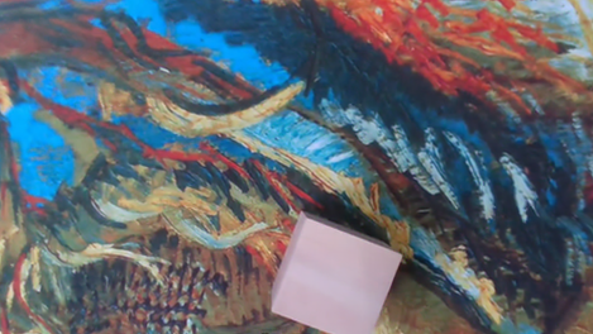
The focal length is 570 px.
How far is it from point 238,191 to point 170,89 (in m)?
0.081

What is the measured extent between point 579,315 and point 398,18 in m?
0.233

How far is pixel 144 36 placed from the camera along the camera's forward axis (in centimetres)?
37.4

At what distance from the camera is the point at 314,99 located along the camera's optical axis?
1.248 ft

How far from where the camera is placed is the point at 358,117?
0.382m

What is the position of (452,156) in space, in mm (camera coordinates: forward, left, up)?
(385, -103, 7)

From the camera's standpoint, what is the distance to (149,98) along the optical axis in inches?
14.76

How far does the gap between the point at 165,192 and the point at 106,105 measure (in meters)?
0.069

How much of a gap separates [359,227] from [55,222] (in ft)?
0.666

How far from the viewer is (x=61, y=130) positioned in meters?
0.373

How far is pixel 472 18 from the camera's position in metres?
0.384

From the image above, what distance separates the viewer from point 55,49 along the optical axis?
1.218 ft

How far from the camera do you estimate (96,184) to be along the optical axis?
1.228 ft

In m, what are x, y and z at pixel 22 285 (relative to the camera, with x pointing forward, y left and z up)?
(0.373, 0.183, -0.079)

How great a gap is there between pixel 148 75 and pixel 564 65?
274mm

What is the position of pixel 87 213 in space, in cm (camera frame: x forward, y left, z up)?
(37.4, 13.9, -3.1)

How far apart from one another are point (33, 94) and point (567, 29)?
1.158 feet

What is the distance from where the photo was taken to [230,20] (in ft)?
1.236
